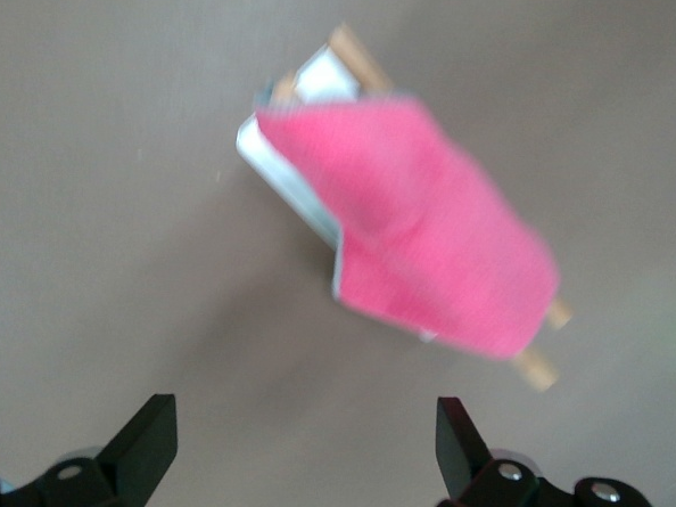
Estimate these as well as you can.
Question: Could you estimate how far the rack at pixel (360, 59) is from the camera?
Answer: ~23.0 cm.

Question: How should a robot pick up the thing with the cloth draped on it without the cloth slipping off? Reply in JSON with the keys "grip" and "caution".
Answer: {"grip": "Hold it by the wooden parts sticking out past the cloth, or pinch the cloth and the frame together", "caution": "Lift slowly and keep it level, since the cloth may be loose and could slide off"}

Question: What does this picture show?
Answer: A blurry view past two black gripper jaws shows a bright pink cloth draped over a small object with light wooden parts and pale blue-white edges, on a plain greyish surface.

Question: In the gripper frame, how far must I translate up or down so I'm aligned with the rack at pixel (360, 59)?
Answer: Up: 14.9 cm.

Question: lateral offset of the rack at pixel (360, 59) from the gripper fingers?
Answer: Right: 2.2 cm.

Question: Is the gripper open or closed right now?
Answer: Open, jaws apart

